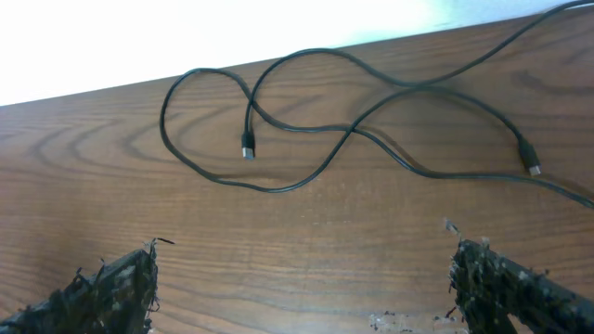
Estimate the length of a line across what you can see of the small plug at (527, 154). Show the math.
Real span ≈ 3.3 cm
Opposite edges: (522, 139), (535, 174)
Apparent span = √((535 − 522)² + (174 − 139)²) = 37 px
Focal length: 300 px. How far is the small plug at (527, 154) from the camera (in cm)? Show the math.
Depth = focal length × real span ÷ apparent span = 300 × 3.3 ÷ 37 = 26.8 cm
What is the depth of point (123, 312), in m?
0.082
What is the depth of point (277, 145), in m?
0.364
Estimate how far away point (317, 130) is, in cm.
35.2
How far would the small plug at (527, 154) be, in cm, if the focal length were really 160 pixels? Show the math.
Depth = focal length × real span ÷ apparent span = 160 × 3.3 ÷ 37 = 14.3 cm
